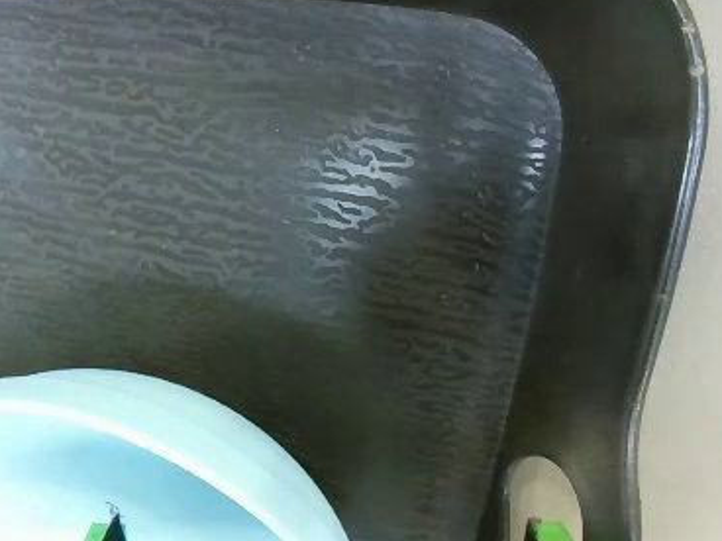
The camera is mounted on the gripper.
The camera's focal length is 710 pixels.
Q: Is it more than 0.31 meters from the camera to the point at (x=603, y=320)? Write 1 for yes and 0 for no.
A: 0
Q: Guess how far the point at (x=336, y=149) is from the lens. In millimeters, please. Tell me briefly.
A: The distance from the camera to the point at (x=336, y=149) is 137 millimeters.
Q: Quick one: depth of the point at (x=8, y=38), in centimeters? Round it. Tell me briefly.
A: The point at (x=8, y=38) sits 14 centimeters from the camera.
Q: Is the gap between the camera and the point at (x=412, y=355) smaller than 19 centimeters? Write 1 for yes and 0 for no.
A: 1
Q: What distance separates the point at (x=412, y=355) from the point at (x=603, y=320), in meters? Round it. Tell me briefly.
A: The straight-line distance between the point at (x=412, y=355) and the point at (x=603, y=320) is 0.04 meters.
